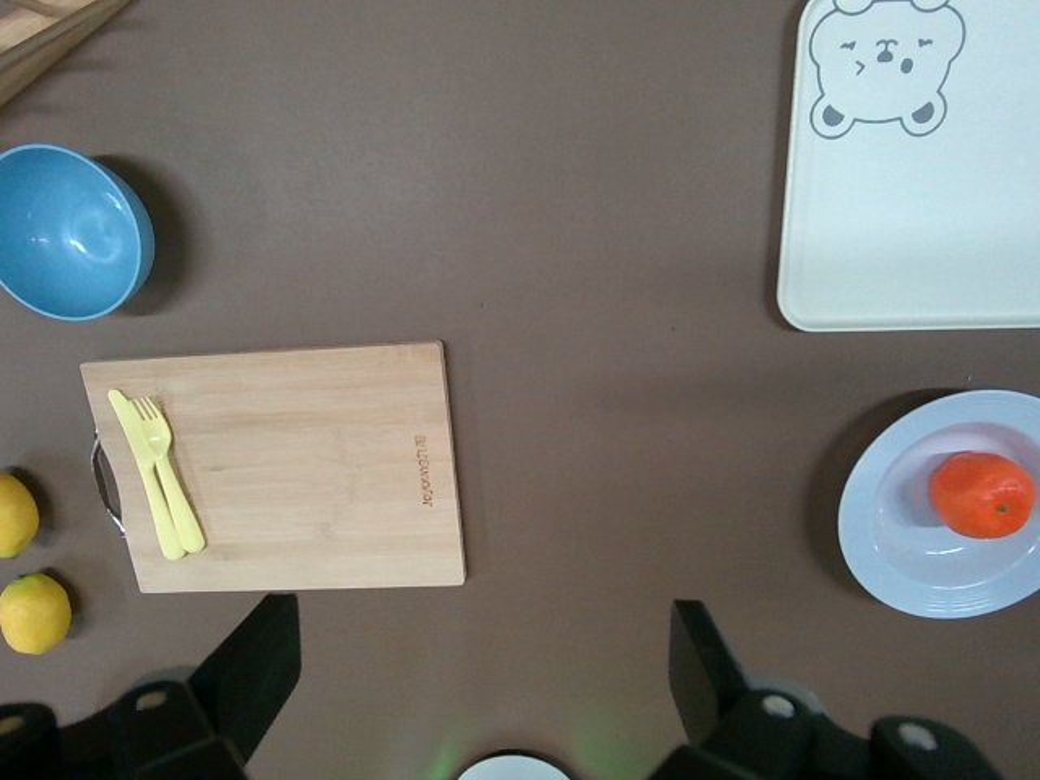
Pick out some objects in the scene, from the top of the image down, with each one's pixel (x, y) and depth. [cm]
- white bear tray: [912, 202]; 51.0 cm
- blue bowl: [77, 242]; 53.8 cm
- yellow fork: [158, 433]; 57.3 cm
- wooden cutting board: [311, 468]; 58.4 cm
- yellow lemon: [18, 509]; 58.5 cm
- white plate: [892, 541]; 57.7 cm
- yellow knife: [171, 546]; 60.1 cm
- yellow lemon: [34, 608]; 61.0 cm

